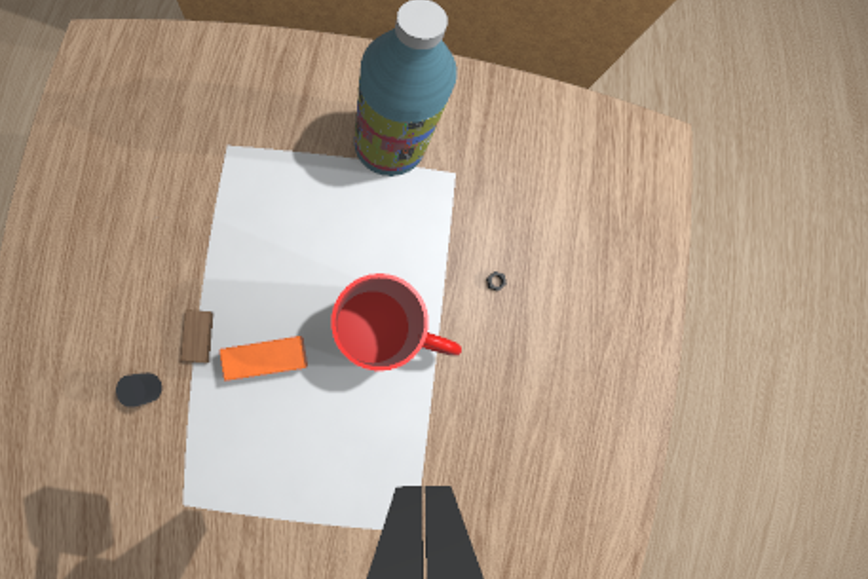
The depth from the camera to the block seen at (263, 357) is forty-three centimetres.
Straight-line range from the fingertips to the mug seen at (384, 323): thirty-six centimetres.
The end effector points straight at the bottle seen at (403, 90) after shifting one centimetre to the left and fourteen centimetres up.
